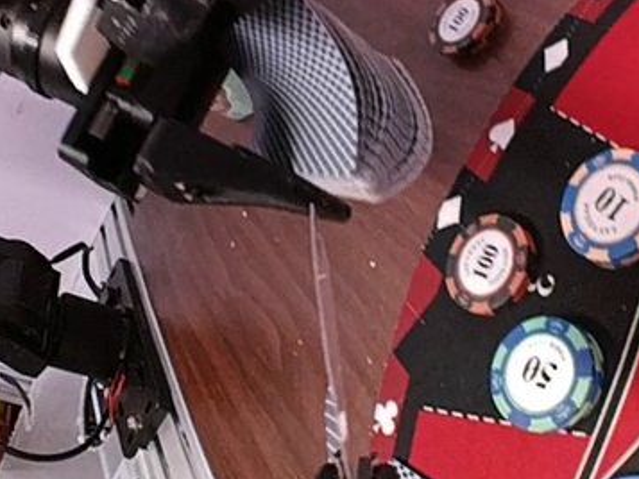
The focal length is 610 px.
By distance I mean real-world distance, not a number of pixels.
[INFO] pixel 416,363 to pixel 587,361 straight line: 0.085 metres
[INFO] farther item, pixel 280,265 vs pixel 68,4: pixel 280,265
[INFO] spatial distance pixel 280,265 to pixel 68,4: 0.202 metres
